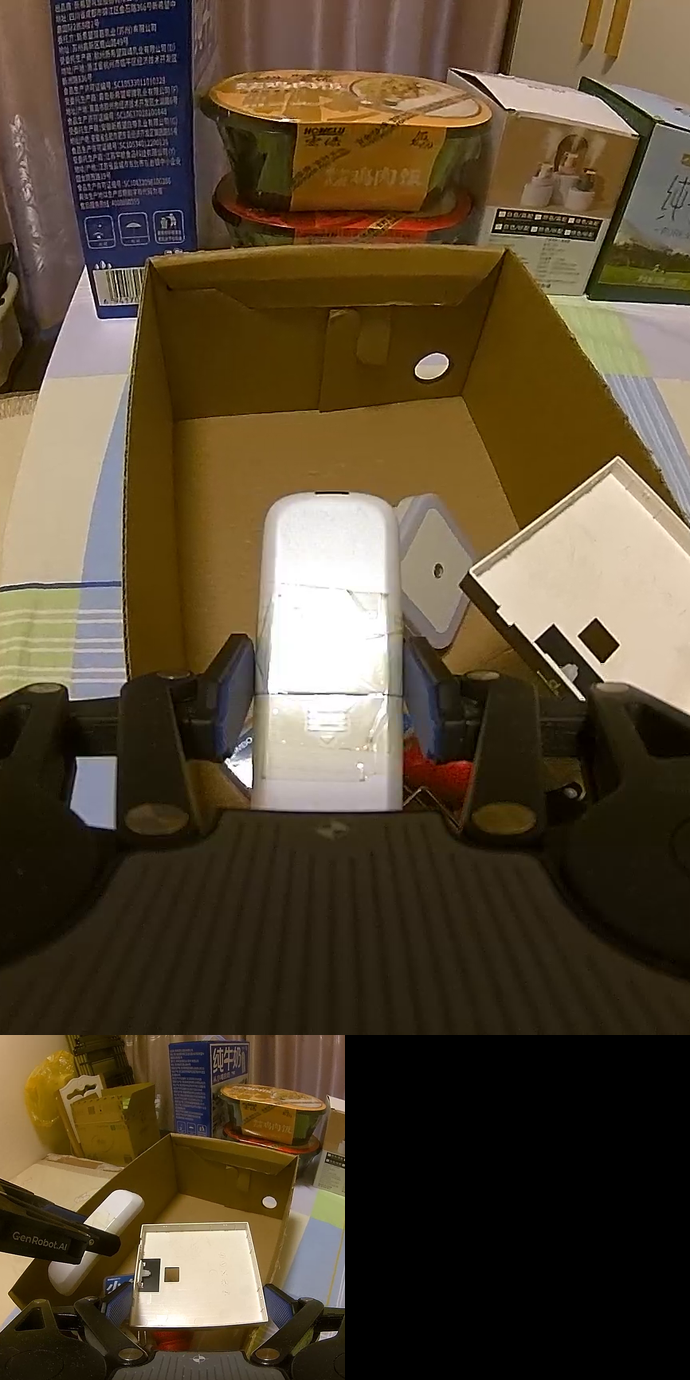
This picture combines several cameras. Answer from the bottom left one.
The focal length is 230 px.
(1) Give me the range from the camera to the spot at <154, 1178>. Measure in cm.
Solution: Its depth is about 37.7 centimetres.
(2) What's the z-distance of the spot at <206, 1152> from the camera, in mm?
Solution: I'd estimate 364 millimetres.
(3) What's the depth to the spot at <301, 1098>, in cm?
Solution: Approximately 36.6 centimetres.
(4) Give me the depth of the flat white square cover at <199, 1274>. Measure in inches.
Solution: That's 5.7 inches.
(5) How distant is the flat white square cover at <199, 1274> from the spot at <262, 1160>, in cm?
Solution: My estimate is 23.6 centimetres.
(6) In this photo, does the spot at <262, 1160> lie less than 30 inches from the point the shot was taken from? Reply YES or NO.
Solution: YES
